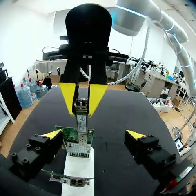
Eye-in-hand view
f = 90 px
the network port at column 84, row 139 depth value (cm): 13.9
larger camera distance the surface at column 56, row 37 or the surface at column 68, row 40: surface at column 56, row 37
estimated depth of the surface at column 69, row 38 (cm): 11.0
